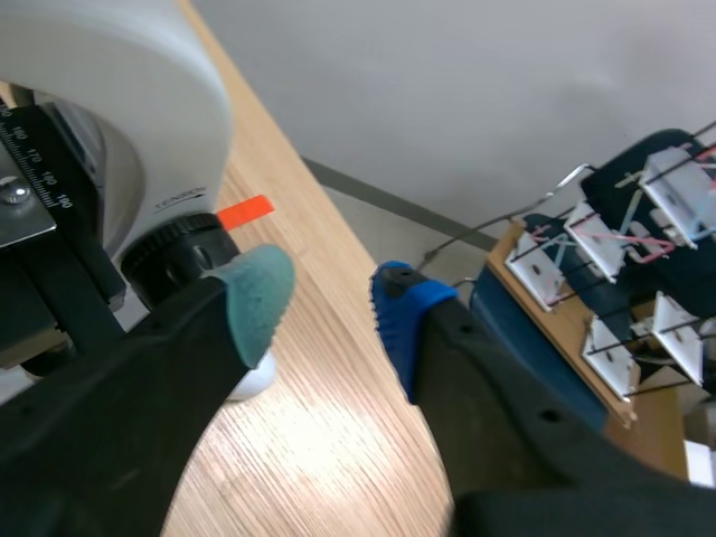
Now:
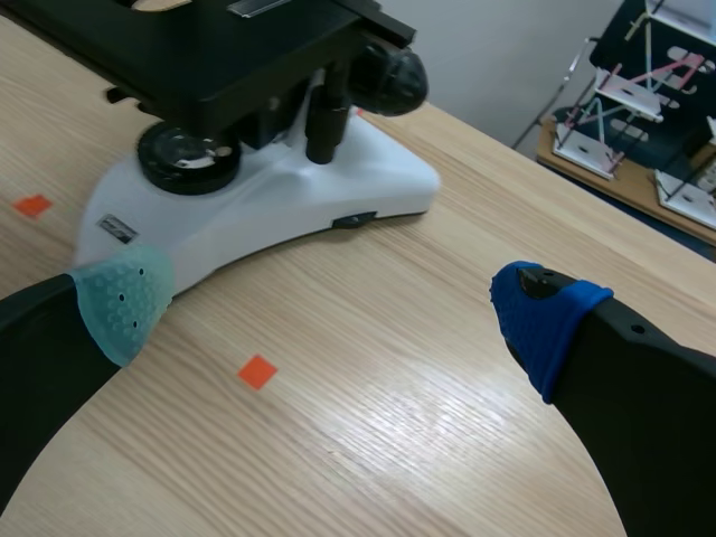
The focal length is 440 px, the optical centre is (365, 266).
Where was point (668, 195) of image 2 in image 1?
[594, 349]
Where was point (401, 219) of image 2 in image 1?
hidden
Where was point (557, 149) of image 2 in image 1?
[510, 261]
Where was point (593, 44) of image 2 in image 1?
[589, 171]
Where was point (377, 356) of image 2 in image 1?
out of view
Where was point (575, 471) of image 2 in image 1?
out of view
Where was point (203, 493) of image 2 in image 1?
out of view
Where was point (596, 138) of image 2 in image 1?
[553, 262]
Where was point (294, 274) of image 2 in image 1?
hidden
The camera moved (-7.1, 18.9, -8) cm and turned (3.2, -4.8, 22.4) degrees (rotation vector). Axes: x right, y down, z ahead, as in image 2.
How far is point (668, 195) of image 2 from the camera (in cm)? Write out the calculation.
Match in image 1: (594, 349)
Lens distortion: small
Corrected for the turn = (594, 349) rotated by (-3.2, 4.8, -22.4) degrees = (664, 272)
Parallax in y = 272 - 195 = 77 px
Pixels from centre = 272 - 266 = 6 px
Depth = (focal length · move down - pixels from centre · move ahead) / parallax = (440 · 18.9 - 6 · (-8)) / 77 = (8316 - (-48)) / 77 = 8364 / 77 = 108.6 cm
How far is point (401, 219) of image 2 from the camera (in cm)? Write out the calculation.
Match in image 1: hidden, so can't triangulate
Estimated depth ≈ 41.3 cm
